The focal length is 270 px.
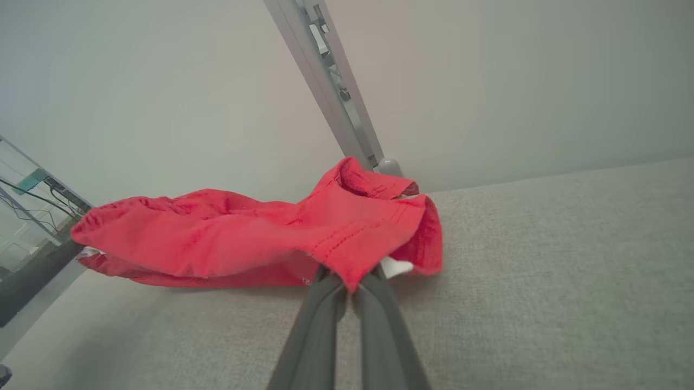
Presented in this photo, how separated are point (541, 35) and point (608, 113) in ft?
0.495

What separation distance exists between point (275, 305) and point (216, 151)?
20.05 inches

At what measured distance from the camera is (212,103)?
1.717 feet

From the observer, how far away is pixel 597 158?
1.315 ft

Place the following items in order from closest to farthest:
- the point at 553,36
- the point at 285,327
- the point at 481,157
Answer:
the point at 285,327 < the point at 553,36 < the point at 481,157

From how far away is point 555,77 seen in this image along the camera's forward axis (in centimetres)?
34.6

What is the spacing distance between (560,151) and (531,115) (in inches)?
3.33

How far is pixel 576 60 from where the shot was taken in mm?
325

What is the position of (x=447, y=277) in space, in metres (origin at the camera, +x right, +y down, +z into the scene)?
(0.063, 0.039, 0.165)

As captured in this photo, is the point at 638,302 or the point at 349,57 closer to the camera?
the point at 638,302

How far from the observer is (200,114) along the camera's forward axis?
0.550 metres

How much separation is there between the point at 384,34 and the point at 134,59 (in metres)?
0.480

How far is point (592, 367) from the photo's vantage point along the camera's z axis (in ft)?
0.335

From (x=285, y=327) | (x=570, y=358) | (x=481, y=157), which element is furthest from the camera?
(x=481, y=157)

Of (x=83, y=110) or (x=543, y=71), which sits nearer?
(x=543, y=71)

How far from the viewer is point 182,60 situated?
47.4 cm

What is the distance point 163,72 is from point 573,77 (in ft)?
2.221

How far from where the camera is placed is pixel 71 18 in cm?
46.1

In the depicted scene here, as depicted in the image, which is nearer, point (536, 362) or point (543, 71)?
point (536, 362)

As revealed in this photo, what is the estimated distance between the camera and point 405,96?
42.2 centimetres

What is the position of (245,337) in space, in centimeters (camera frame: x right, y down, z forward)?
(-8.1, 9.8, 21.3)

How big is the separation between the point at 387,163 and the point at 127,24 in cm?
52.6

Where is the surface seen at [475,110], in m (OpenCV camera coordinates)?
(0.199, -0.162, 0.406)
